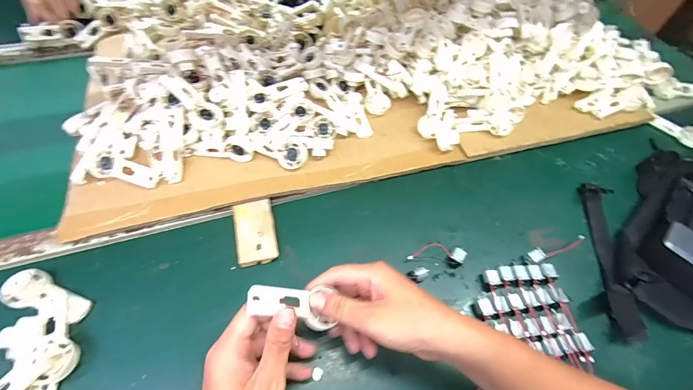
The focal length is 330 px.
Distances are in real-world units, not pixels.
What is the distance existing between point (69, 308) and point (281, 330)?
10.52 inches

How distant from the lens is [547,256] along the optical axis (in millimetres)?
442

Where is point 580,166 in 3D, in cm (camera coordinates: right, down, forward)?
(39.6, -4.7, 55.6)

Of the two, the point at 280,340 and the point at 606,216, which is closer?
the point at 280,340

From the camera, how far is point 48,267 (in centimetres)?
39.2

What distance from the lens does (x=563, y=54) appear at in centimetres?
57.8

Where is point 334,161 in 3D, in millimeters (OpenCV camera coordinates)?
(-18, -51, 499)

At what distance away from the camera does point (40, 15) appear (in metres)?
0.63

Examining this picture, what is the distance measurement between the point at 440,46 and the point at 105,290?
586 mm

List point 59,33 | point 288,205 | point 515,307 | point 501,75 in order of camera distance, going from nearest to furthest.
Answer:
point 515,307 < point 288,205 < point 501,75 < point 59,33

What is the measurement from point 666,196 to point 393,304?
0.49 meters

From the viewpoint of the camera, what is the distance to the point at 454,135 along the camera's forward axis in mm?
509

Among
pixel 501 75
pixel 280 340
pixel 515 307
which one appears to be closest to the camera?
pixel 280 340

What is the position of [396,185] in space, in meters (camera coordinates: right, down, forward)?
(0.076, -0.015, 0.502)

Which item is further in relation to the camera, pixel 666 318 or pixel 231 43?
pixel 231 43

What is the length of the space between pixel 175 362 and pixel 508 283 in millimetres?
403

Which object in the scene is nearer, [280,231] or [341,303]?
[341,303]

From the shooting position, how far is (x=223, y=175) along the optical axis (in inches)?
18.53

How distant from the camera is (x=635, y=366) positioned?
1.282 ft

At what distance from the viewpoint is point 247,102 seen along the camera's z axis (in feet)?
1.56

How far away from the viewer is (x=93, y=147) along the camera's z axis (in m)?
0.46

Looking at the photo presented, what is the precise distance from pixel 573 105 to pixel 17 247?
879 millimetres

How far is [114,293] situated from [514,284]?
0.49 meters
